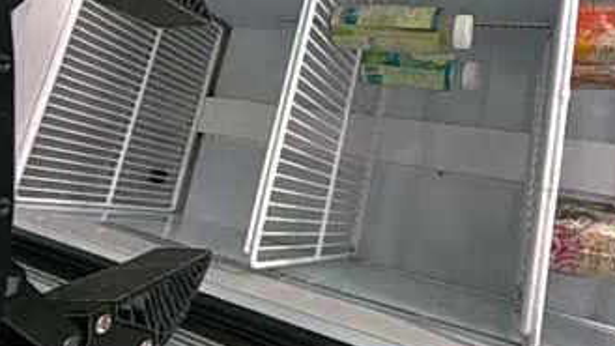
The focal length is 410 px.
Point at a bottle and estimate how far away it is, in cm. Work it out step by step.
Position in the image: (371, 27)
Edges: (331, 26), (471, 31)
Span in pixels = sqrt((471 - 331)**2 + (31 - 26)**2) = 140 px
True span ~ 17.5 cm
Depth = focal length * true span / span in pixels = 410 * 17.5 / 140 = 51.2 cm
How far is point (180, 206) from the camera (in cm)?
92.6
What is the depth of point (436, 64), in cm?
59.8
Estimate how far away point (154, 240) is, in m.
0.51
